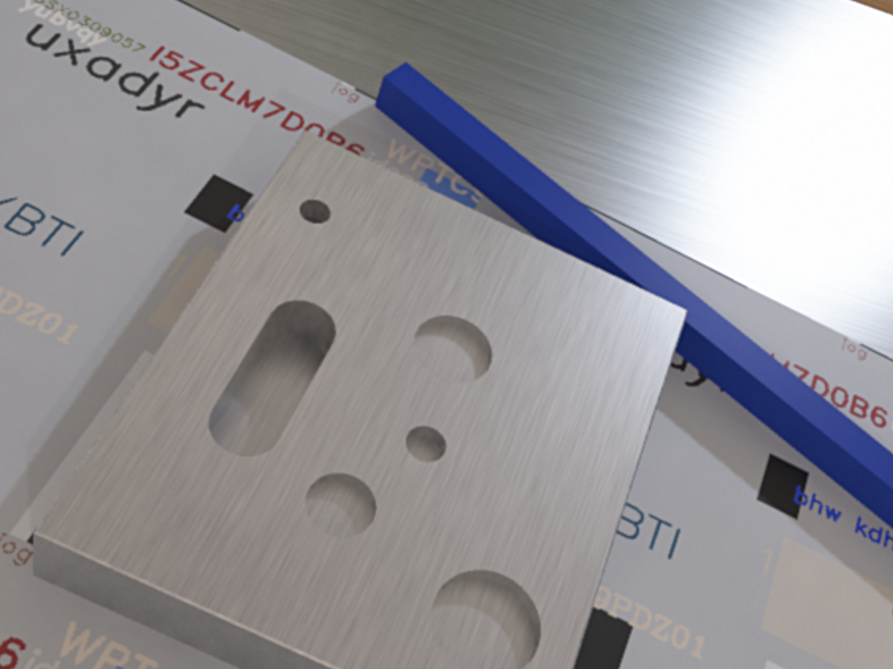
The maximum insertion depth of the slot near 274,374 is 14 mm.
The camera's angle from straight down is 38°.
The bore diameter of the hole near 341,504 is 16 mm.
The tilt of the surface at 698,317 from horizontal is 1°.
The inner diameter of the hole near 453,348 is 21 mm.
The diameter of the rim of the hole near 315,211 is 8 mm.
